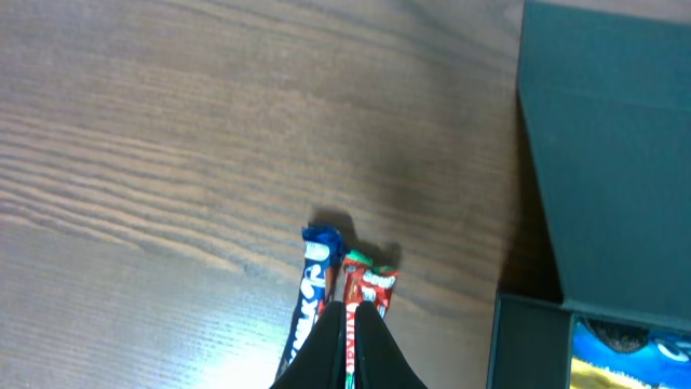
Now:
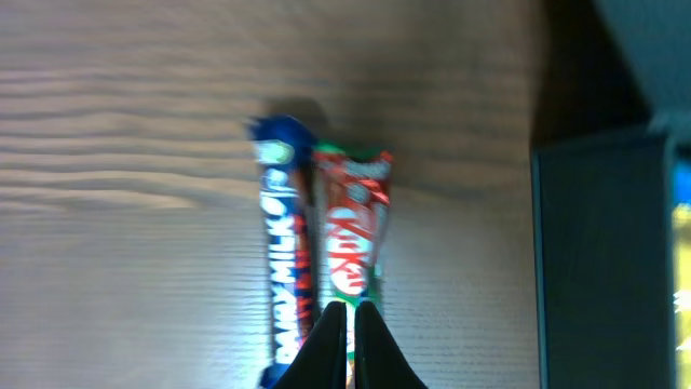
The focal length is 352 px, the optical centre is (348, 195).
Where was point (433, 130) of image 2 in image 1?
[430, 260]
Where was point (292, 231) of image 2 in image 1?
[315, 312]
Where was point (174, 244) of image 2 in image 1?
[216, 297]
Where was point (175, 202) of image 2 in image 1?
[228, 265]
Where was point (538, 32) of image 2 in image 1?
[515, 210]
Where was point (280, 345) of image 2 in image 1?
out of view
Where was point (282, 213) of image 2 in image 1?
[312, 297]
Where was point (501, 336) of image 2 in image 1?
out of view
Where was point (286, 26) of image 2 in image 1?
[344, 161]
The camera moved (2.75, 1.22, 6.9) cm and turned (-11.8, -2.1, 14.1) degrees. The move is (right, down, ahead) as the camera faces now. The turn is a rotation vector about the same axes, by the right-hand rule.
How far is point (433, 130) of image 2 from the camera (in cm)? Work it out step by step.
Same point in image 1: (430, 260)
Lens distortion: small
Without the rotation = (430, 260) rotated by (11.8, 2.1, -14.1) degrees = (447, 164)
Parallax in y = 164 - 130 = 34 px
Pixels from centre = 164 - 195 = -31 px
Depth = (focal length × move down - pixels from centre × move ahead) / parallax = (352 × 1.22 - (-31) × 6.9) / 34 = (429.44 - (-213.9)) / 34 = 643.34 / 34 = 18.9 cm
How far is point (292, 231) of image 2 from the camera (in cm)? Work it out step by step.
Same point in image 1: (315, 312)
Lens distortion: small
Without the rotation = (315, 312) rotated by (11.8, 2.1, -14.1) degrees = (349, 239)
Parallax in x = 349 - 292 = 57 px
Pixels from centre = 349 - 348 = 1 px
Depth = (focal length × move right - pixels from centre × move ahead) / parallax = (352 × 2.75 - 1 × 6.9) / 57 = (968 - 6.9) / 57 = 961.1 / 57 = 16.9 cm
